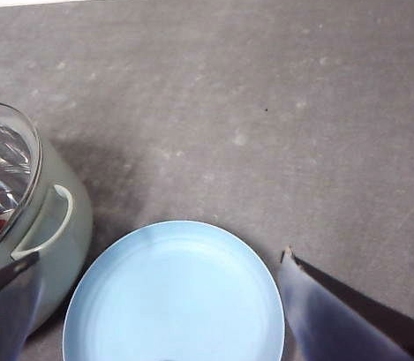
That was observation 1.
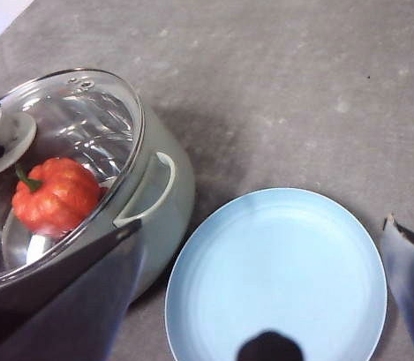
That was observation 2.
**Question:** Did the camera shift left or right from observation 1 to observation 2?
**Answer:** Left.

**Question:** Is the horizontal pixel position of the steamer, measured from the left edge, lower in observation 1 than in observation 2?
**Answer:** Yes.

